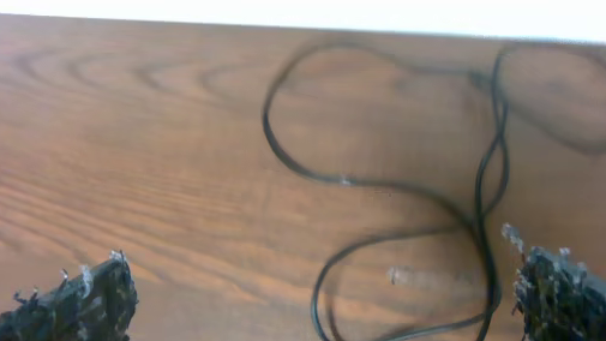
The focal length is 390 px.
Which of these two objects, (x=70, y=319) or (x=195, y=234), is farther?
(x=195, y=234)

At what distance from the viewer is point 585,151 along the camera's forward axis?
371 millimetres

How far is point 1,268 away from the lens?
0.402 m

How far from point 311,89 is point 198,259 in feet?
0.741

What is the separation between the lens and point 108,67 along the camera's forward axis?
52.5cm

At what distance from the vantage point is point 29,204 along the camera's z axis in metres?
0.435

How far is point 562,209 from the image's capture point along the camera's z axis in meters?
0.349

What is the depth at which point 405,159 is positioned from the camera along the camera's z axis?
39.6 cm

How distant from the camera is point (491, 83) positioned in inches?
16.72

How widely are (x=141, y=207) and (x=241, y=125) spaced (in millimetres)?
138

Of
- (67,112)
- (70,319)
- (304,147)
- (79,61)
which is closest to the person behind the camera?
(70,319)

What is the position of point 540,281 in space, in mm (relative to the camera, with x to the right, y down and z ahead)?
(49, 23, 80)

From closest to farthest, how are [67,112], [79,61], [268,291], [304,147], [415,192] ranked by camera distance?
[268,291] → [415,192] → [304,147] → [67,112] → [79,61]

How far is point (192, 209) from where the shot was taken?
1.324ft

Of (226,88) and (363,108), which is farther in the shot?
(226,88)

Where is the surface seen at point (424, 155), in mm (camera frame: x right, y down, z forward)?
(124, -16, 395)

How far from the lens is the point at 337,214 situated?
0.378 metres

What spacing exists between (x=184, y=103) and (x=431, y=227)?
31.7 centimetres

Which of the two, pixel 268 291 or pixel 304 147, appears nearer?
pixel 268 291

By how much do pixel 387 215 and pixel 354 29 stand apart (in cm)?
25.5

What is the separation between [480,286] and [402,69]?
0.253 metres

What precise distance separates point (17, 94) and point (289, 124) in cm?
38.2

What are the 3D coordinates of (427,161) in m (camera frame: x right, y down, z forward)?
(0.127, -0.009, 0.390)
